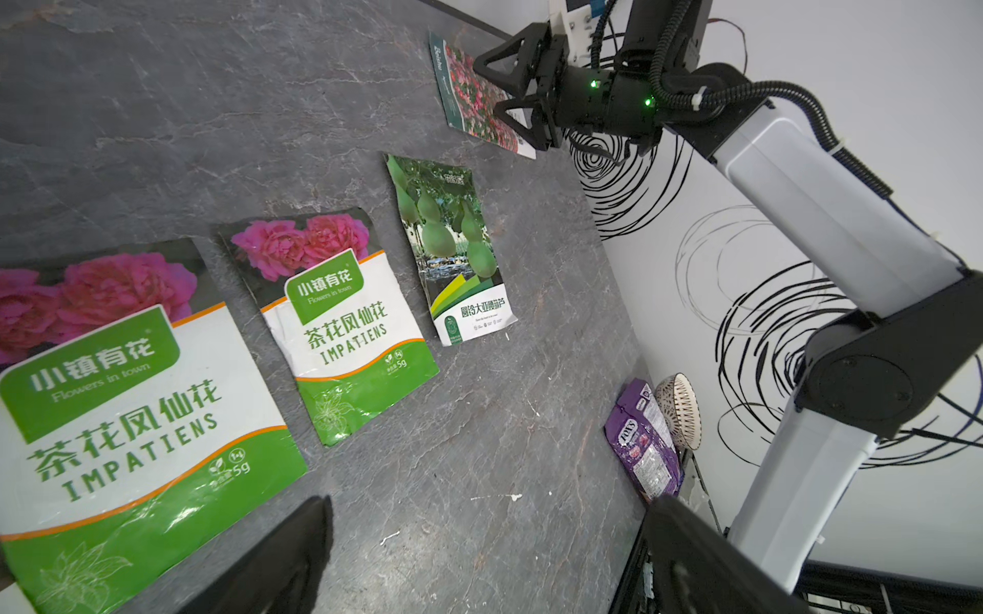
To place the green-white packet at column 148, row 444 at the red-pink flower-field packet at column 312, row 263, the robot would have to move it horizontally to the right in the image.
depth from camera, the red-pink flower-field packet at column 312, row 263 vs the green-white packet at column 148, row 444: farther
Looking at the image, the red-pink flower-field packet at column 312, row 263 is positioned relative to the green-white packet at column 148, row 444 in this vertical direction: up.
